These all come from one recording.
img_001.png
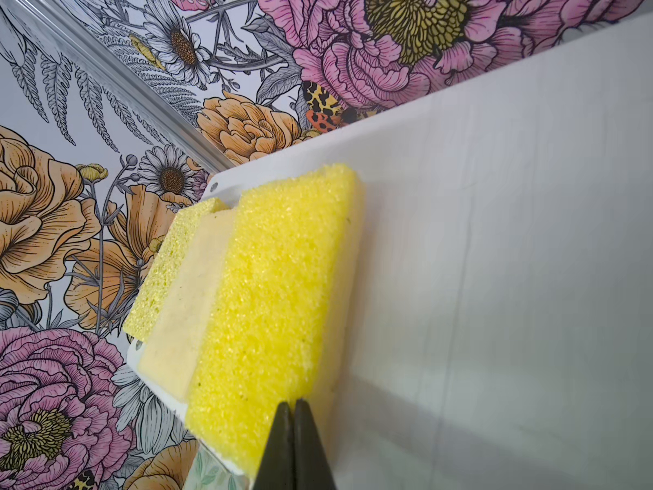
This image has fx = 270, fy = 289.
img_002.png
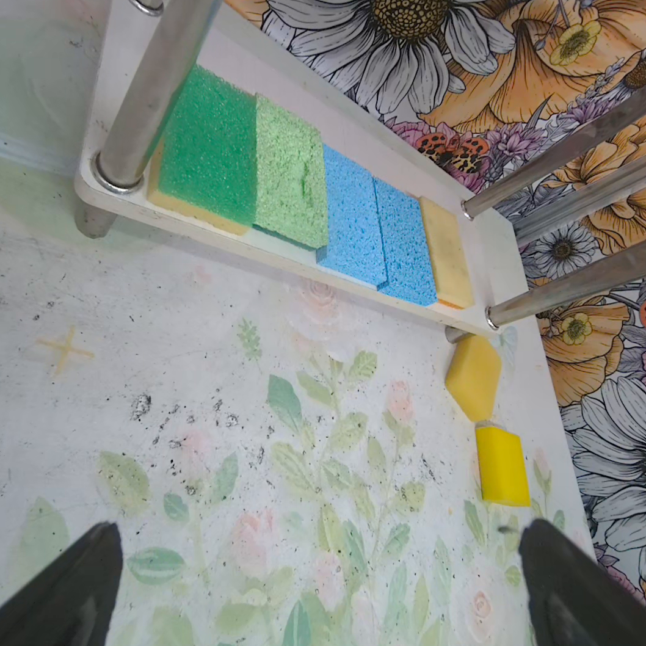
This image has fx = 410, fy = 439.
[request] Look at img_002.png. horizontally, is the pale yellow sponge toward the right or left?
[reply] Right
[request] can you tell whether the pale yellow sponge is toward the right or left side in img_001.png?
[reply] Left
